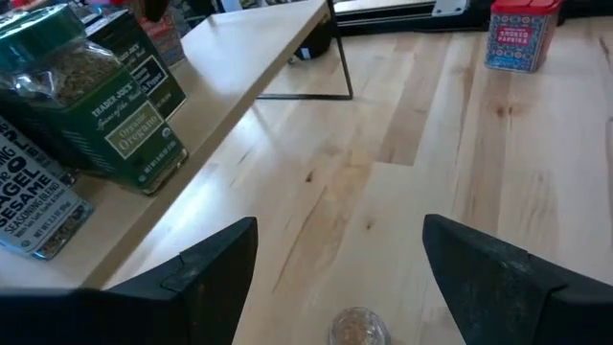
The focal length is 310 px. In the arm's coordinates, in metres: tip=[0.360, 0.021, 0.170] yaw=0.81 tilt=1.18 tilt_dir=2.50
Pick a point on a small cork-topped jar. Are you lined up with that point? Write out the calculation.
Small cork-topped jar: at (356, 329)
Where the gripper would land if lowered vertically: below the picture
Error right in the picture ≈ -0.010 m
Error up in the picture ≈ 0.009 m
Picture right, in the arm's axes = (cos(yaw), sin(yaw)) = (cos(0.81), sin(0.81)) = (0.689, 0.724)
Picture up, in the arm's axes = (-sin(yaw), cos(yaw)) = (-0.724, 0.689)
Move = error right × picture right + error up × picture up = -0.010 × (0.689, 0.724) + 0.009 × (-0.724, 0.689) = (-0.013, -0.001) m
New position = tip + move = (0.360, 0.021) + (-0.013, -0.001) = (0.347, 0.020) m
Length of the move = √((-0.013)² + (-0.001)²) = 0.013 m
Lined up (within 0.02 m)? 0.013 < 0.02, so yes
